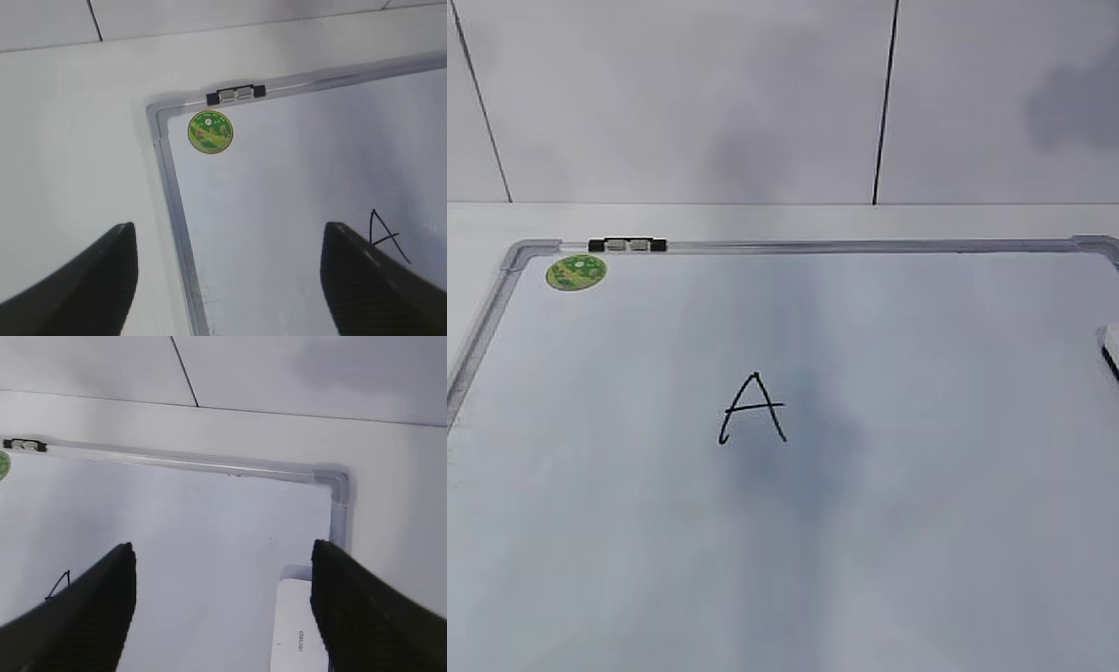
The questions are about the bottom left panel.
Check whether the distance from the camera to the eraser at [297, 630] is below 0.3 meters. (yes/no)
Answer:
no
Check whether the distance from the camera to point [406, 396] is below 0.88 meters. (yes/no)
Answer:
yes
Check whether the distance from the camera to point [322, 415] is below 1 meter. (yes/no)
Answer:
yes
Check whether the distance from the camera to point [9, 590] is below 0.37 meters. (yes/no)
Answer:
no
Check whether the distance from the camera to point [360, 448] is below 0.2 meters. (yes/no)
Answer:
no
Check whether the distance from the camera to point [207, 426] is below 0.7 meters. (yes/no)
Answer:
yes
